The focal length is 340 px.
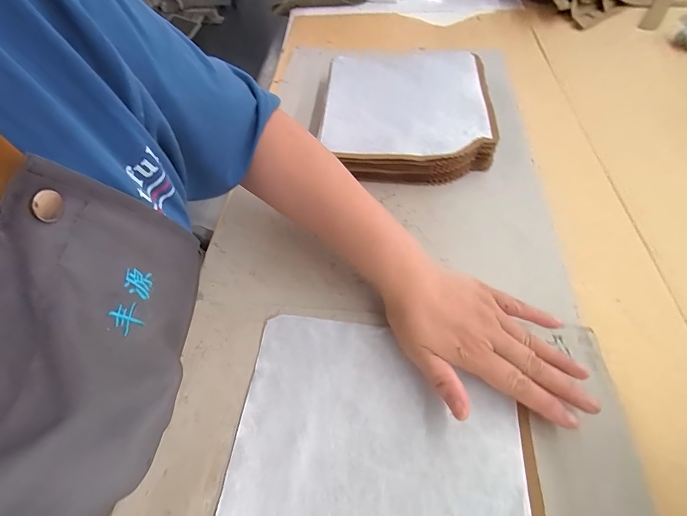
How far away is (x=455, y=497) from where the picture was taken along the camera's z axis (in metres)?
0.232

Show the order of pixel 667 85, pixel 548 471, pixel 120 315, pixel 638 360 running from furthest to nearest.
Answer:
pixel 667 85 → pixel 638 360 → pixel 548 471 → pixel 120 315

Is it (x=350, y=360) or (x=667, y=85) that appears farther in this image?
(x=667, y=85)

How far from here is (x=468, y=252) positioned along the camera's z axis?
35.8 centimetres

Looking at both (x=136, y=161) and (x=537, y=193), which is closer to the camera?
(x=136, y=161)

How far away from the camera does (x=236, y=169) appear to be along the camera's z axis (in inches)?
11.75

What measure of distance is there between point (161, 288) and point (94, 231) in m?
0.048

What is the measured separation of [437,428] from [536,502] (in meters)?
0.076

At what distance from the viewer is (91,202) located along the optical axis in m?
0.179

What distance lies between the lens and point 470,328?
266 millimetres

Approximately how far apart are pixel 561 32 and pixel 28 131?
0.838 metres

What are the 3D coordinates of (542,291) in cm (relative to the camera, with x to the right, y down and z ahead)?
(19.1, 3.2, 32.4)

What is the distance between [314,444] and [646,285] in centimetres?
33.6

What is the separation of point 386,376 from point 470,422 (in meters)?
0.071

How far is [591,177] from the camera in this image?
0.400 m

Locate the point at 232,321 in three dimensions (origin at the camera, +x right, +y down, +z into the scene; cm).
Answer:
(-10.3, 5.9, 31.4)

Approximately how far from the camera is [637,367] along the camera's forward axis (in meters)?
0.288

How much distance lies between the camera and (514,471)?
24.1 centimetres

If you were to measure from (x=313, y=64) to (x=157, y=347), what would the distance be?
0.533m

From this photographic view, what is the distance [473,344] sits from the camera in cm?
26.1

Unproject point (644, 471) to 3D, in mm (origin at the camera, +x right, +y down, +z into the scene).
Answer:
(215, 152, 242)

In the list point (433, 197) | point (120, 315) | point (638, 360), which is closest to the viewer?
point (120, 315)

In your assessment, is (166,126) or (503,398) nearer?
(166,126)
